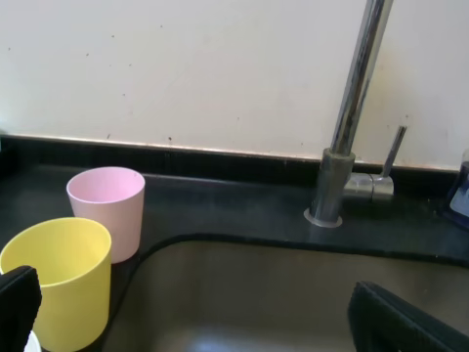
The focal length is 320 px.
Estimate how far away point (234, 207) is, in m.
0.434
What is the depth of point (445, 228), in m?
0.413
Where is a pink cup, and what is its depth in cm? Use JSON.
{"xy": [105, 189], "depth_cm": 34.6}
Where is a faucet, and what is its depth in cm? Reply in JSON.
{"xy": [342, 184], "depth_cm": 38.3}
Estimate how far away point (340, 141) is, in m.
0.372
